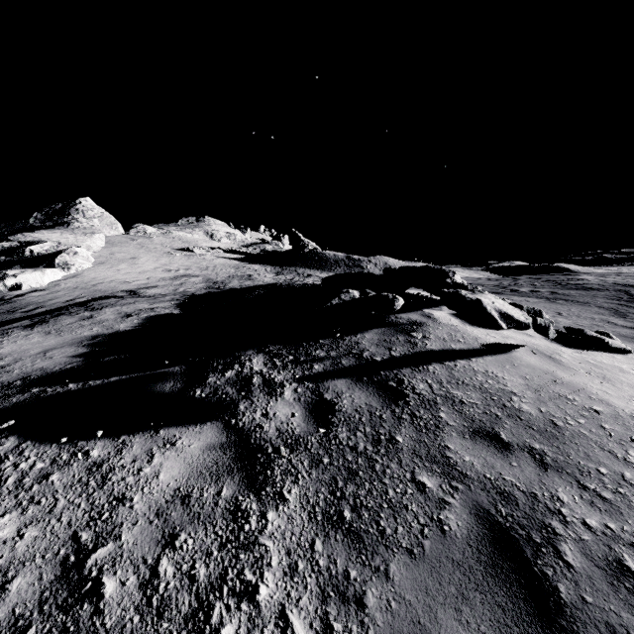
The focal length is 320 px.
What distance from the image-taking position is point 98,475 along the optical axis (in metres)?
2.94

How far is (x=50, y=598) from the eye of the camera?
6.81 feet

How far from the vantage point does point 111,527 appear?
2.53m

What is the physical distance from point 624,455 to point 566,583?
181 cm

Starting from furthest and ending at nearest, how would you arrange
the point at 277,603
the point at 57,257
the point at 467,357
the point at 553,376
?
the point at 57,257 → the point at 467,357 → the point at 553,376 → the point at 277,603

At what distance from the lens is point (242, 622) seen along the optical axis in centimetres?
209

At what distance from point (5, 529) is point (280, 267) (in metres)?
35.6

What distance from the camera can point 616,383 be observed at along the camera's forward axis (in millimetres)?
4723

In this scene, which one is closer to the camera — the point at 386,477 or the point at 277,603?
the point at 277,603

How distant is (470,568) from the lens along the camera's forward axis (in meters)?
2.42

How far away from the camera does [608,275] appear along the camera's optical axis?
20859 mm

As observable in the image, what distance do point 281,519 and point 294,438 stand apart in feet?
3.29

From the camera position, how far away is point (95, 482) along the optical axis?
2.87 metres

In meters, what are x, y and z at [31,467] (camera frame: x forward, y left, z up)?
(2.94, 2.65, -1.39)

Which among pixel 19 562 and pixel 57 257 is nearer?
pixel 19 562

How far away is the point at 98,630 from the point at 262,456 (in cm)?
169

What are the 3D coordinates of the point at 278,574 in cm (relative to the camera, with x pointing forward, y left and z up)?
(238, 29, -193)

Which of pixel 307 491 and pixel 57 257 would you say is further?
pixel 57 257

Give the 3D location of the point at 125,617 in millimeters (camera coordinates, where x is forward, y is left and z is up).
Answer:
(2035, 1231, -1930)

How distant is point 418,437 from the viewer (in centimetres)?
367

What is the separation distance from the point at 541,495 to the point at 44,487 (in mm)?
4467

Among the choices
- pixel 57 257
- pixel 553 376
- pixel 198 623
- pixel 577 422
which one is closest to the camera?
pixel 198 623

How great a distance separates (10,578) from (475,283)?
25.3 metres
